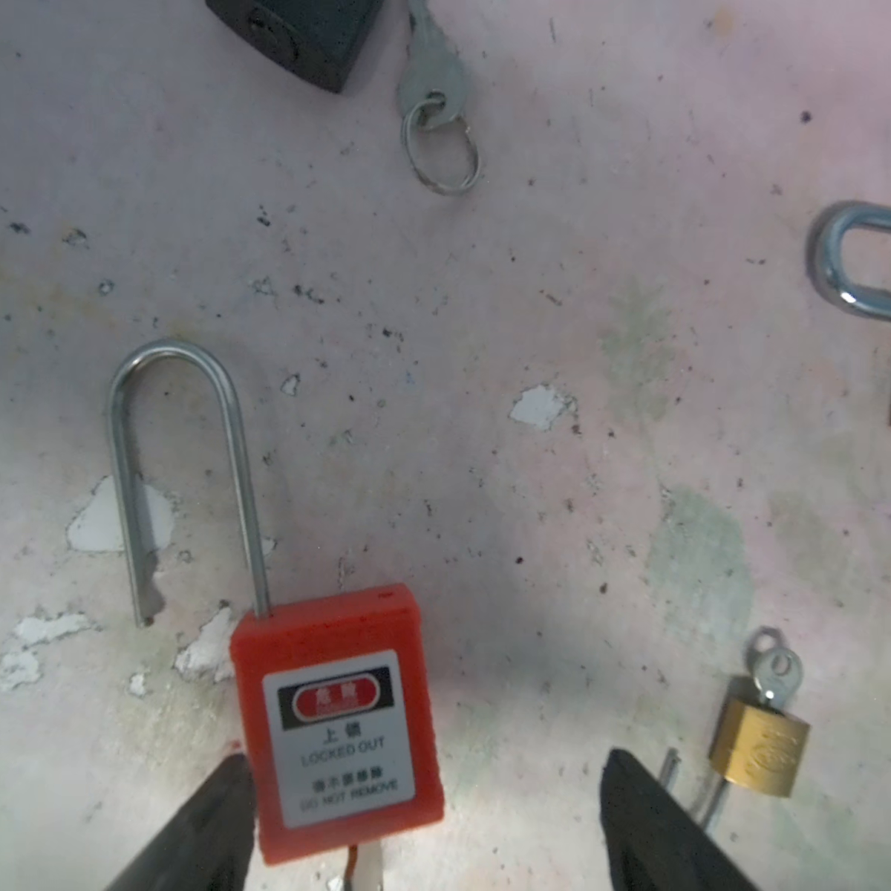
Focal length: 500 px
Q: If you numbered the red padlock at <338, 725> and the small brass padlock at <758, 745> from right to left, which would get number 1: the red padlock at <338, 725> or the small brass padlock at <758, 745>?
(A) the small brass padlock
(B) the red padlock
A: A
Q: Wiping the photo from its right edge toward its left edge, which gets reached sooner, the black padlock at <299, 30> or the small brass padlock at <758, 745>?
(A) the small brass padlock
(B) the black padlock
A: A
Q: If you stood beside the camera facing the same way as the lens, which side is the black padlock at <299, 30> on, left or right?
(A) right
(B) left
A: B
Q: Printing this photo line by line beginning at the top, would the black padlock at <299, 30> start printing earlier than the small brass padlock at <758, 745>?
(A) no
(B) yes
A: B
